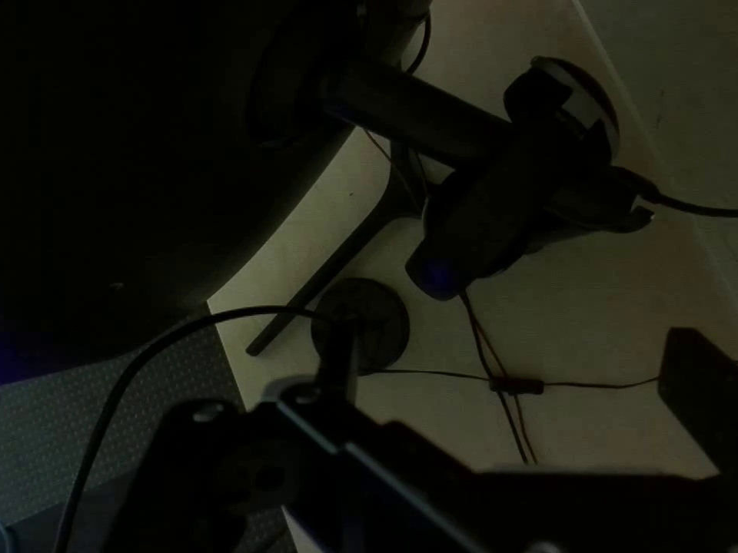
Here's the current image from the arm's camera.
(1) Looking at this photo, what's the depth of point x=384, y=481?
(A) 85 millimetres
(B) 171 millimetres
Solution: (A)
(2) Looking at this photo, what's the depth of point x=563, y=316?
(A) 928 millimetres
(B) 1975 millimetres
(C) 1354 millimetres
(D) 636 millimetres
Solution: (D)
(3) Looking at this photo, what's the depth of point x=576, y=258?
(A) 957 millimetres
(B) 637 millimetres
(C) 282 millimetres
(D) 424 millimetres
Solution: (B)
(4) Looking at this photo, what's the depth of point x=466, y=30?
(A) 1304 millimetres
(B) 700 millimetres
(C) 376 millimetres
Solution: (B)
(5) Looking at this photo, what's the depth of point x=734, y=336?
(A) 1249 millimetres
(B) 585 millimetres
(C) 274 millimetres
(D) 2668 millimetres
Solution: (B)
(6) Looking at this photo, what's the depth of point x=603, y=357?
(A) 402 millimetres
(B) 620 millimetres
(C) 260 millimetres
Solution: (B)
